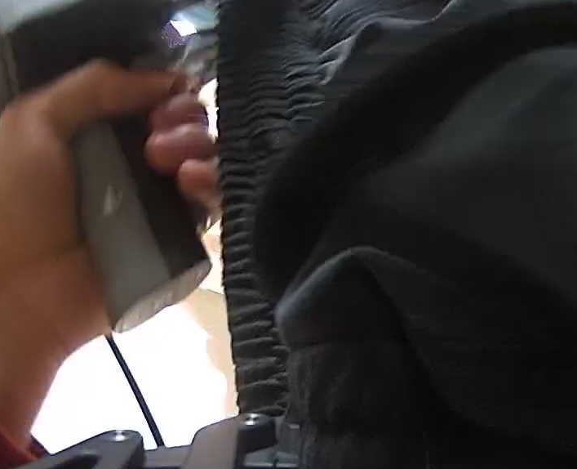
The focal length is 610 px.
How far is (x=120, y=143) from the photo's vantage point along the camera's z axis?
25.2 centimetres

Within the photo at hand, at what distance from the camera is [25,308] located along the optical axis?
0.241 metres

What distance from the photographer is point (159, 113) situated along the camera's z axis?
0.861 ft

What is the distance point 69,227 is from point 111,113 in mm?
51

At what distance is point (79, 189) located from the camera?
9.82 inches

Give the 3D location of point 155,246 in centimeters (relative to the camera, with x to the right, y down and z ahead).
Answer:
(-5.4, 0.4, 24.5)

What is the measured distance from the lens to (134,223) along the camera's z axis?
0.246 m

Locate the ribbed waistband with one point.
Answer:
[246, 202]

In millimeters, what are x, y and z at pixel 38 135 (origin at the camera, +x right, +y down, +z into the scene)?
(-106, -42, 242)

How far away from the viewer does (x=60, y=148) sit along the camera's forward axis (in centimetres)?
24.5

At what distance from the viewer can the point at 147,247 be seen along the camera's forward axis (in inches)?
9.62

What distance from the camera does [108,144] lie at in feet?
0.823
